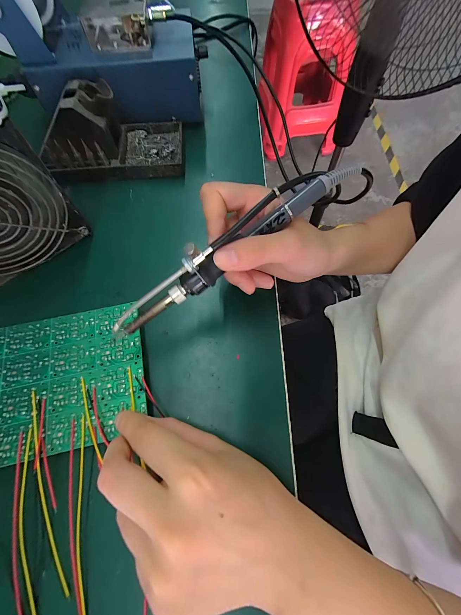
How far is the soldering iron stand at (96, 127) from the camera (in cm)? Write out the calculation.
Edge pixels: (43, 144), (183, 143)
Real span across the line of sight ≈ 15.1 cm
Span in the image = √((183 − 43)² + (144 − 143)²) = 140 px
Focal length ≈ 260 px
Depth = focal length × real span ÷ span in the image = 260 × 15.1 ÷ 140 = 28.0 cm
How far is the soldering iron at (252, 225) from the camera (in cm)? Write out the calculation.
Edge pixels: (115, 339), (362, 165)
Real span across the line of sight ≈ 20.9 cm
Span in the image = √((362 − 115)² + (339 − 165)²) = 302 px
Depth = focal length × real span ÷ span in the image = 260 × 20.9 ÷ 302 = 18.0 cm
